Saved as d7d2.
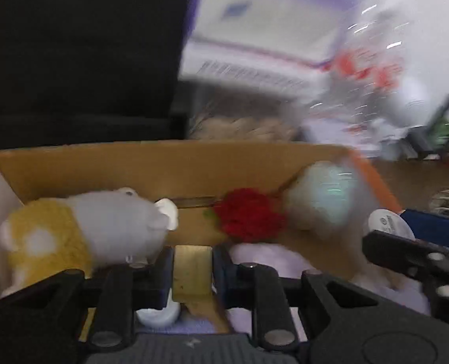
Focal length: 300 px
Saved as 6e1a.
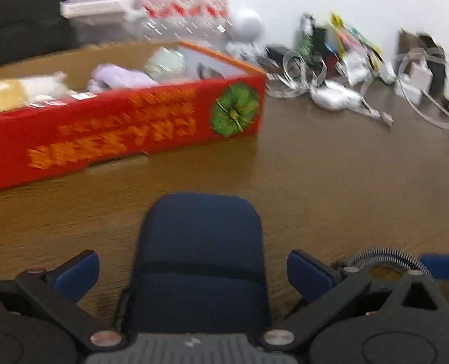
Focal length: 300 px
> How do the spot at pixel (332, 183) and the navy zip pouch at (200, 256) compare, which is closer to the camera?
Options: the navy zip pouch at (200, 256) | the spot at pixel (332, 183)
the navy zip pouch at (200, 256)
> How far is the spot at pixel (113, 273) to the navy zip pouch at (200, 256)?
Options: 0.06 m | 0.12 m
0.06 m
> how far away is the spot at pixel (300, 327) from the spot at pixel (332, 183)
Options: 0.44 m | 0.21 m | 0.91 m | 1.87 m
0.21 m
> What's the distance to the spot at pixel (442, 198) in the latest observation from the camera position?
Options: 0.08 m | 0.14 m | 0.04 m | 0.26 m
0.26 m
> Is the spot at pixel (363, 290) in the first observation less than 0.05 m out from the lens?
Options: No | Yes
No
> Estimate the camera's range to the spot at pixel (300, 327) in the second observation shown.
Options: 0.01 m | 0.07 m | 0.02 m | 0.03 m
0.07 m
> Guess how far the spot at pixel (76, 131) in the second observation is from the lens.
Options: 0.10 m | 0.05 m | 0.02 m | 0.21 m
0.21 m
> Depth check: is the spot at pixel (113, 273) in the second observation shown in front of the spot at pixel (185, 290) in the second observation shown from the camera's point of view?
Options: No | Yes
No
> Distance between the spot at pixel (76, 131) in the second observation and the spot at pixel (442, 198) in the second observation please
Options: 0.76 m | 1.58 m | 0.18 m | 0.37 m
0.37 m
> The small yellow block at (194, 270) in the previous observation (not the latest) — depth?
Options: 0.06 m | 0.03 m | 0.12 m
0.12 m
